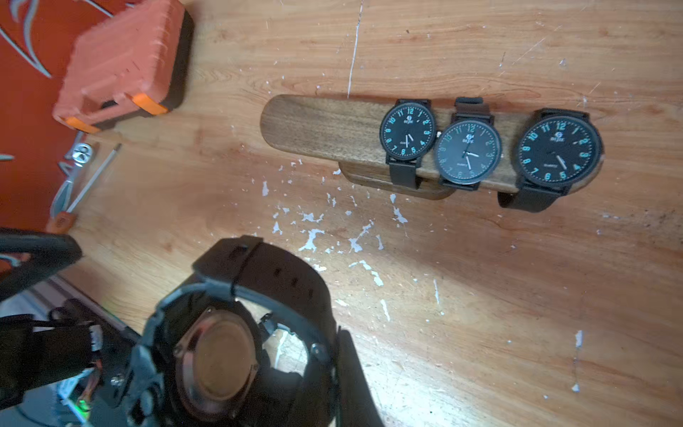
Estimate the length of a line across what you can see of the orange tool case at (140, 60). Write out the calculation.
Physical size ≈ 26.2 cm
Endpoints: (63, 82), (191, 46)
Size in pixels = √((191 − 63)² + (82 − 46)²) = 133 px
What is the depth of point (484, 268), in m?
0.218
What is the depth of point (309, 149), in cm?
21.5
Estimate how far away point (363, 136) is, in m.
0.195
